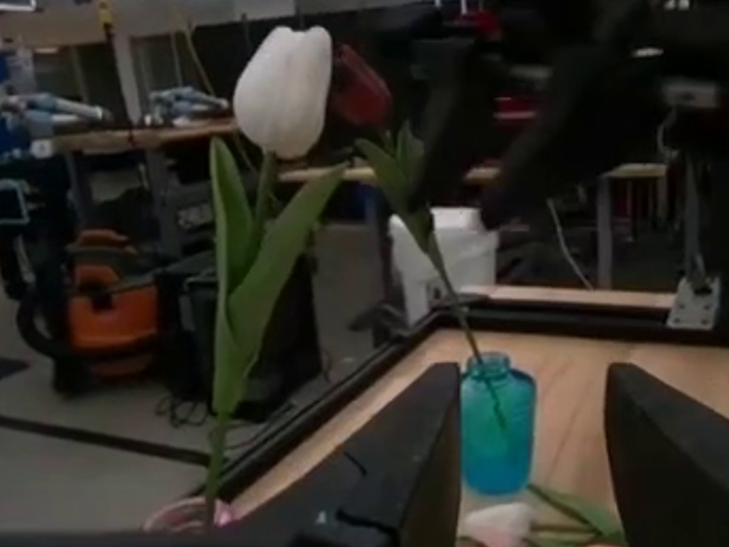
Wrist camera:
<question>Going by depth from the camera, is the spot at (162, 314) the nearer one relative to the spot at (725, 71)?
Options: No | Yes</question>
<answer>No</answer>
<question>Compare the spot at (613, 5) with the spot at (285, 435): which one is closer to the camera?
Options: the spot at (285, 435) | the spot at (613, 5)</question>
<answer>the spot at (613, 5)</answer>
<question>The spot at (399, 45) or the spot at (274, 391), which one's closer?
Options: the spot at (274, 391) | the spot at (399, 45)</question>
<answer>the spot at (399, 45)</answer>
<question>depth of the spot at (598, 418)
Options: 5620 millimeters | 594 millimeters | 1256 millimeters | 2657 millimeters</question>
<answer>594 millimeters</answer>
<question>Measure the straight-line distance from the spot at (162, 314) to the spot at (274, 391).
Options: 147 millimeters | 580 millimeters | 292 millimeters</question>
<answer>580 millimeters</answer>
